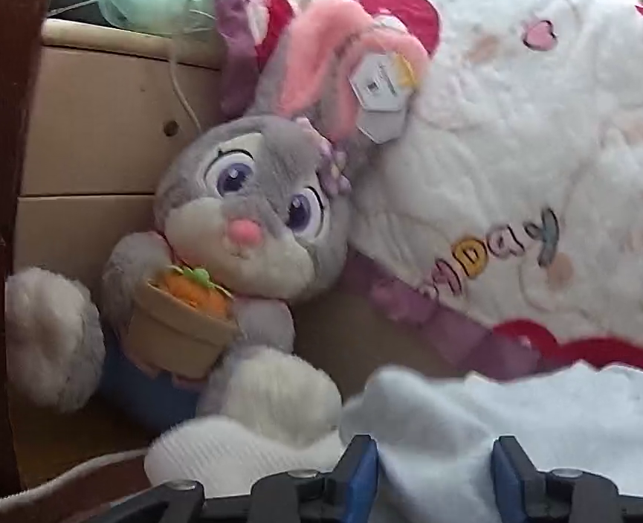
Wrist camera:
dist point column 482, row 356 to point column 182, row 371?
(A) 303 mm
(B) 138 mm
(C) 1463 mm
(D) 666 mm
A
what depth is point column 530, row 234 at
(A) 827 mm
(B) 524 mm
B
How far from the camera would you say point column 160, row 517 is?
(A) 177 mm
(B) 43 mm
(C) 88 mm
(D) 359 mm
C
